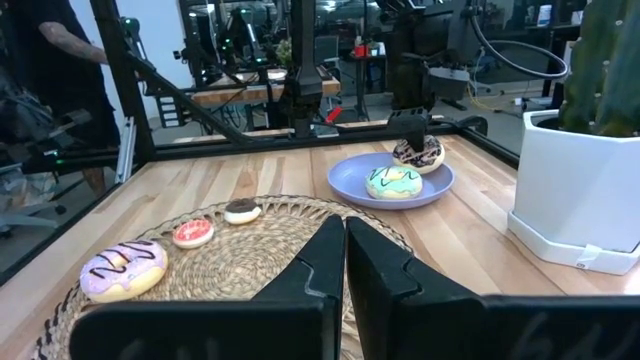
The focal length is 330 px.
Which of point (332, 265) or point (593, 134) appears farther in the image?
point (593, 134)

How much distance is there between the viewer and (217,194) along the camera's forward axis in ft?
1.825

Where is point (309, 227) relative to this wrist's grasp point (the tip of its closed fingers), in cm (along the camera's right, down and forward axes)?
(-2.4, 4.2, 31.9)

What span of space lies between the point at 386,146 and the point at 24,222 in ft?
8.640

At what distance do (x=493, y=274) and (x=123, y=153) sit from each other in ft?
2.288

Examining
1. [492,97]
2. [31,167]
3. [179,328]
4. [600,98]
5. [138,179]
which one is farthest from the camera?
[492,97]

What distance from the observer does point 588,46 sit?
0.289 metres

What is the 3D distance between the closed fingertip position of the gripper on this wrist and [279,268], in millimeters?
264

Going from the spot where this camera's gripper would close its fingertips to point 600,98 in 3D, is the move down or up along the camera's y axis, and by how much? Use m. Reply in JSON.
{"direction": "up", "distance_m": 0.092}

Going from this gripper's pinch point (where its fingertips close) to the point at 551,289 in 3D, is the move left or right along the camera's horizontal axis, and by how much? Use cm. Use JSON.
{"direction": "right", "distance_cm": 21.0}

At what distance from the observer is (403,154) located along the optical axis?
53.5cm

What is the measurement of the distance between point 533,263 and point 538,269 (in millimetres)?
11

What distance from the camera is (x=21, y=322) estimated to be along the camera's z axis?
317mm

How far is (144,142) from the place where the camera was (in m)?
0.721

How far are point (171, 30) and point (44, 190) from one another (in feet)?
5.321

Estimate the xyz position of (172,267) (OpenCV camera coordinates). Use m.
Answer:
(-0.168, 0.099, 0.370)

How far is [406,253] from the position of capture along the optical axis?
7.9 centimetres

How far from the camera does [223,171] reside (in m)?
0.658

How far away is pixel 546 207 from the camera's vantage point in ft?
1.098

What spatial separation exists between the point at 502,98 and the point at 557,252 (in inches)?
179.42

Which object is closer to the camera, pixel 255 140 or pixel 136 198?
pixel 136 198

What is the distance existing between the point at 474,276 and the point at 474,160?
33.5 centimetres

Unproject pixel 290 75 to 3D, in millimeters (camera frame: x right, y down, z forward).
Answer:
(-62, -225, 692)

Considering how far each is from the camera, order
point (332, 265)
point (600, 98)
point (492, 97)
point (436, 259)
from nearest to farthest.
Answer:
point (332, 265) → point (600, 98) → point (436, 259) → point (492, 97)

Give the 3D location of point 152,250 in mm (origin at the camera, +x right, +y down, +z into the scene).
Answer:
(-183, 76, 354)

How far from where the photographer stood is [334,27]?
10.482 feet

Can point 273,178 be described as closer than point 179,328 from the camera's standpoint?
No
